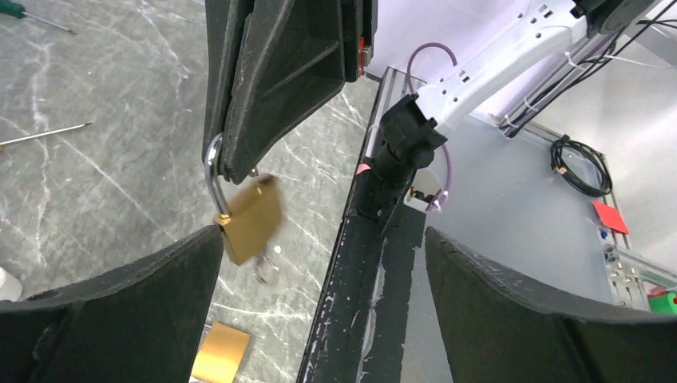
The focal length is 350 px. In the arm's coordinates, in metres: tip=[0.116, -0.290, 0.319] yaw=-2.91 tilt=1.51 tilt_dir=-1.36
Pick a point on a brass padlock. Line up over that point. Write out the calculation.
Brass padlock: at (247, 219)
Going straight down, the gripper lands at: (252, 357)
Offset right in the picture ~ -0.032 m
Offset up in the picture ~ 0.011 m
Picture right, in the arm's axes = (cos(yaw), sin(yaw)) = (cos(-2.91), sin(-2.91)) = (-0.973, -0.230)
Picture up, in the arm's axes = (-sin(yaw), cos(yaw)) = (0.230, -0.973)
Move = offset right * picture right + offset up * picture up = -0.032 * (-0.973, -0.230) + 0.011 * (0.230, -0.973) = (0.034, -0.003) m
New position = tip + move = (0.116, -0.290) + (0.034, -0.003) = (0.150, -0.293) m
Length of the move = sqrt(0.034**2 + (-0.003)**2) = 0.034 m
Lined up already (within 0.02 m)? 0.034 >= 0.02, so no
